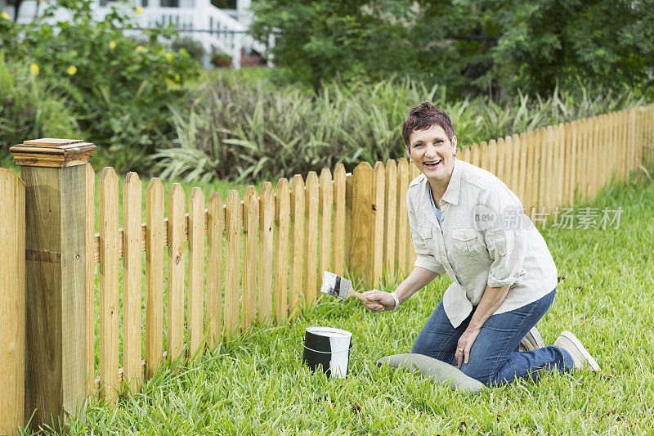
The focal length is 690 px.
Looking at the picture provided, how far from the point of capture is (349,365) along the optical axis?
11.3 feet

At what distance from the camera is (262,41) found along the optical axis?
1151 cm

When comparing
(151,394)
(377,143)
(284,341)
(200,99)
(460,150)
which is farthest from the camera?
(200,99)

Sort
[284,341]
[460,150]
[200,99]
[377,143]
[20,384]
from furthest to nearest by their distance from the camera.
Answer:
[200,99] → [377,143] → [460,150] → [284,341] → [20,384]

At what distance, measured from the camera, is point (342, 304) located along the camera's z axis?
4234 mm

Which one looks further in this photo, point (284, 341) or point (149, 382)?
point (284, 341)

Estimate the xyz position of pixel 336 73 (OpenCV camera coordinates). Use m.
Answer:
(0.15, -2.25, 10.68)

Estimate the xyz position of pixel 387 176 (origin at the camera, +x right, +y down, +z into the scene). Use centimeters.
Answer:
(41, -28, 466)

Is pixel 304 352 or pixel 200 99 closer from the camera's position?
pixel 304 352

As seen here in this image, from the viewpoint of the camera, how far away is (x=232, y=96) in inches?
339

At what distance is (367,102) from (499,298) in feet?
16.4

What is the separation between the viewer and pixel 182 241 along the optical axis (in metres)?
3.25

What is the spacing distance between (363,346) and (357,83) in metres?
5.97

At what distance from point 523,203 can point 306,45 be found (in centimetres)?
529

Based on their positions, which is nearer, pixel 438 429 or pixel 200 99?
pixel 438 429

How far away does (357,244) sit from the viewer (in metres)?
4.53

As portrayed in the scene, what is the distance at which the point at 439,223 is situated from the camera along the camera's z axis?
334 centimetres

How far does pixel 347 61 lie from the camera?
1086cm

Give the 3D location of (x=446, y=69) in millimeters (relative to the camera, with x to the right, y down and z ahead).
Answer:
(1891, -2336, 10836)

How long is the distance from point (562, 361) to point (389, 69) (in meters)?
7.88

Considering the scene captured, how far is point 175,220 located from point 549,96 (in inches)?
313

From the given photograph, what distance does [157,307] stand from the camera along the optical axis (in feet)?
10.4

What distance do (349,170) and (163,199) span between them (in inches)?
178
